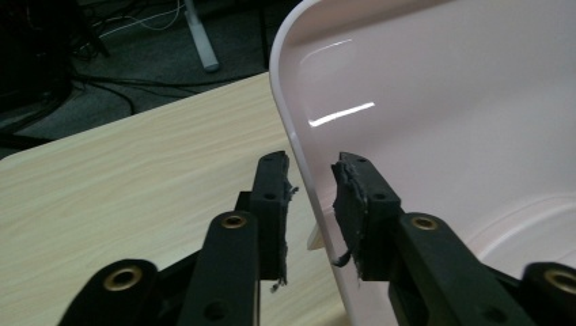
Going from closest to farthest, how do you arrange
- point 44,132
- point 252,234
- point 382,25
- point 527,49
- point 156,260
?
point 252,234
point 382,25
point 527,49
point 156,260
point 44,132

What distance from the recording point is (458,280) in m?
0.052

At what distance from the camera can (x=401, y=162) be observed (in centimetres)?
14.6

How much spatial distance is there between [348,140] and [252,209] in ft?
0.238

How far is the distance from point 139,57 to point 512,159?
1.602 meters

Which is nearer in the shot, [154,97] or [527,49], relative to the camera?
[527,49]

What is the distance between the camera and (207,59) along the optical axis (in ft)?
4.458

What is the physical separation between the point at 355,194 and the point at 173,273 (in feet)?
0.166

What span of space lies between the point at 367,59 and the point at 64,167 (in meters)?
0.370

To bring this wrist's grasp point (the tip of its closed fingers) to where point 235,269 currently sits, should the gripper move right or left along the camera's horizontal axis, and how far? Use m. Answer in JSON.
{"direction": "left", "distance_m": 0.020}

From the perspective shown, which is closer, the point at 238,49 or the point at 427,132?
the point at 427,132

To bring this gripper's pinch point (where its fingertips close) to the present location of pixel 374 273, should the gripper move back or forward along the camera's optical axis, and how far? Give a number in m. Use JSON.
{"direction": "back", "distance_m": 0.035}

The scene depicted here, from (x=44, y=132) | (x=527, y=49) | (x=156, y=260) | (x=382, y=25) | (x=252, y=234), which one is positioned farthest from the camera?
(x=44, y=132)

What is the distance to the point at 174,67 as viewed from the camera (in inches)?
54.40

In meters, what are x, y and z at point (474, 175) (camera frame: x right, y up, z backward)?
(0.102, -0.007, -0.160)

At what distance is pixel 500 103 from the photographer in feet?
0.526

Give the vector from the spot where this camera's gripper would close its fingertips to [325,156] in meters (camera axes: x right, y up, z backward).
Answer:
(0.007, 0.010, -0.017)

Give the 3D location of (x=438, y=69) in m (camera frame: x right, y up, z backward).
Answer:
(0.075, 0.047, -0.147)

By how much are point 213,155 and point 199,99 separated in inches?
3.81

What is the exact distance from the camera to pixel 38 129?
1197 millimetres

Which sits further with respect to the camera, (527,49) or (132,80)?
(132,80)

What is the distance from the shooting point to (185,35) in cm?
150.1

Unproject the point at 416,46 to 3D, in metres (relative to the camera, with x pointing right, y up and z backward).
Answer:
(0.061, 0.056, -0.140)

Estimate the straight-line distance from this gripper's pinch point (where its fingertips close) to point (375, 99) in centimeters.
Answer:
5.4

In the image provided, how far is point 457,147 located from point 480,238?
0.052 meters

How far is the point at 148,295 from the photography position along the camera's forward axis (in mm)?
55

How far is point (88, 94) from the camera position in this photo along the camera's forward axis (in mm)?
1300
